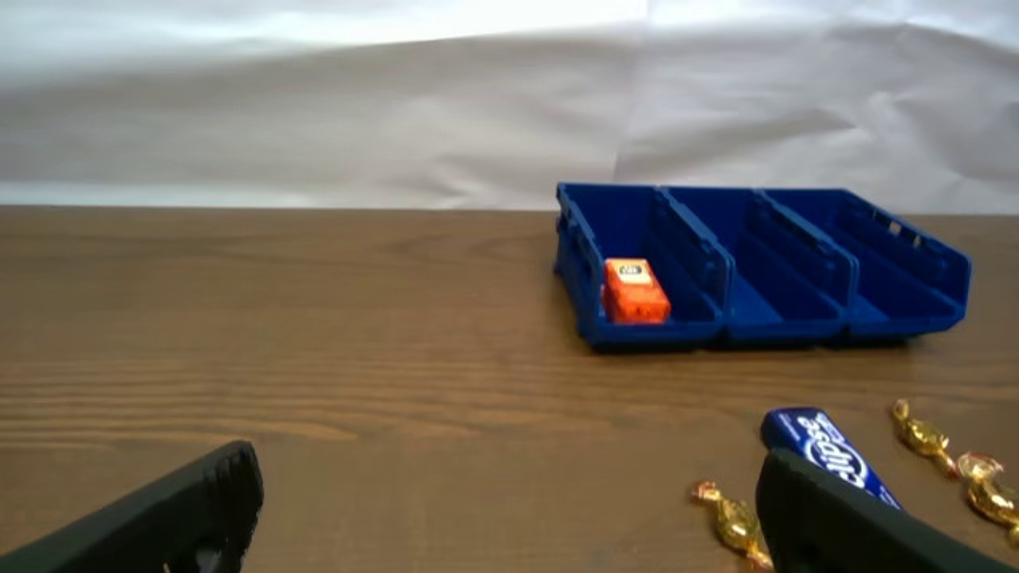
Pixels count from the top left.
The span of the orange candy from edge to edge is 46 millimeters.
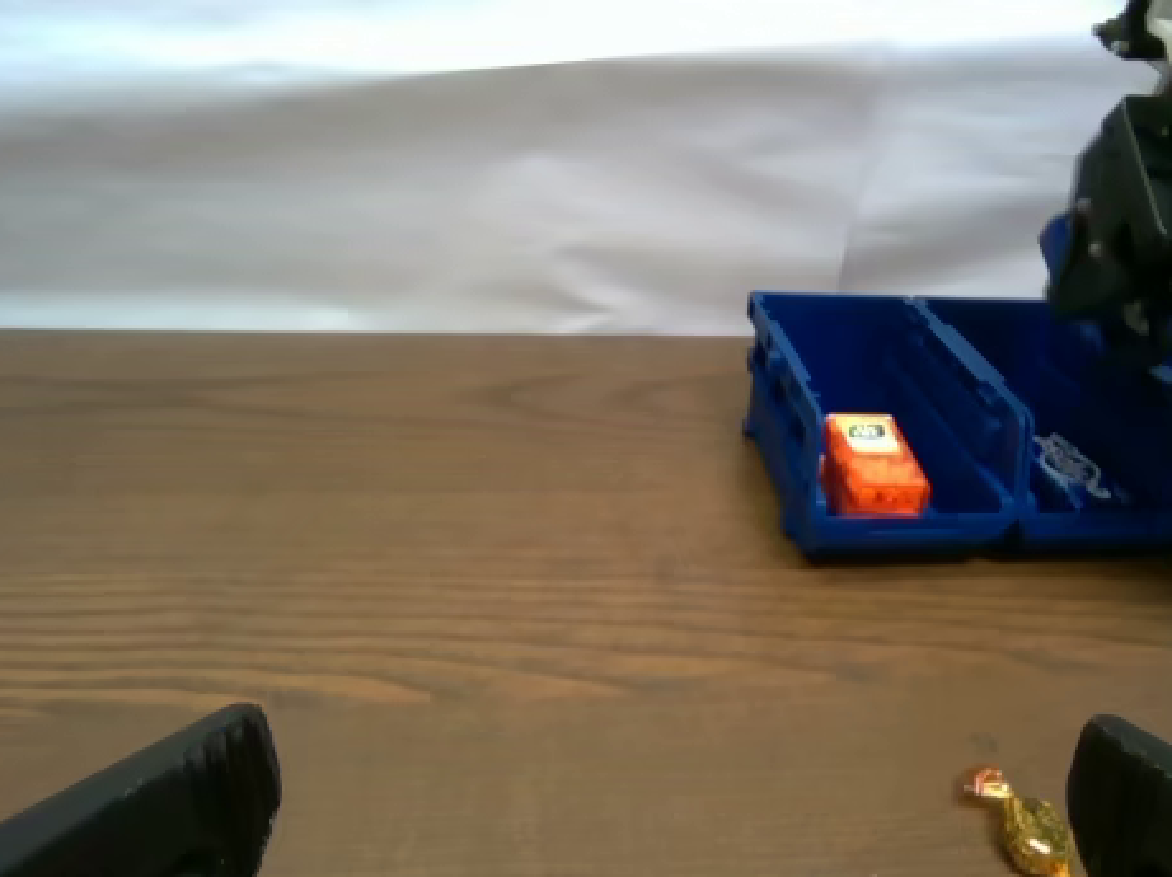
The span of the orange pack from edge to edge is 45 millimeters.
